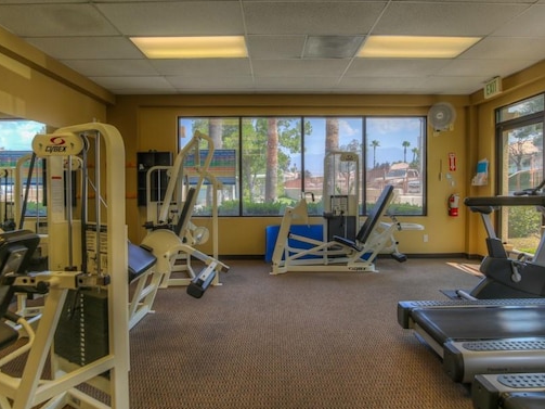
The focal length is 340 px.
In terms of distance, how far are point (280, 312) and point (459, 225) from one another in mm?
3682

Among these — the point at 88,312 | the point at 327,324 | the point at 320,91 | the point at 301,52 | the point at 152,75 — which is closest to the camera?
the point at 88,312

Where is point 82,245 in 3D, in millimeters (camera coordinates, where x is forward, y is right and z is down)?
(1675, -940, 203)

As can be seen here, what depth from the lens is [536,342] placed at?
198 cm

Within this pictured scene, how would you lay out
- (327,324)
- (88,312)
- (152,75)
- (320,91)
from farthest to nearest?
(320,91), (152,75), (327,324), (88,312)

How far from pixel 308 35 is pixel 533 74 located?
2825mm

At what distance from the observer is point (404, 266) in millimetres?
4865

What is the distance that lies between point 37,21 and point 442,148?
5282 mm

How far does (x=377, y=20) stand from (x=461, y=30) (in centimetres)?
84

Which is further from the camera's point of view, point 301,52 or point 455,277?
point 455,277

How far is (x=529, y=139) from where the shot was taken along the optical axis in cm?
436

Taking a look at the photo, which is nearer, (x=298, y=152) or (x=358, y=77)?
(x=358, y=77)

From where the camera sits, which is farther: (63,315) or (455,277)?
(455,277)

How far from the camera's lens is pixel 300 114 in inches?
206

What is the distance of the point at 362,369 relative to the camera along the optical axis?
2203 mm

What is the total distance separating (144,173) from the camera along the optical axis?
16.6 feet

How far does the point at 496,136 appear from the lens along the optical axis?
4.88 metres

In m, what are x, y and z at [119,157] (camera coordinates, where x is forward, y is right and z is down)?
(1.56, -0.71, -0.22)

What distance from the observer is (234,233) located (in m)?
5.29

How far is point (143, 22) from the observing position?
2838mm

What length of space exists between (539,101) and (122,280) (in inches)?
196

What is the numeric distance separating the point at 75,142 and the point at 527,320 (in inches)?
115

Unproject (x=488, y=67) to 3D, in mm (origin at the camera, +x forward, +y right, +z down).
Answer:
(4022, 2575, -1634)
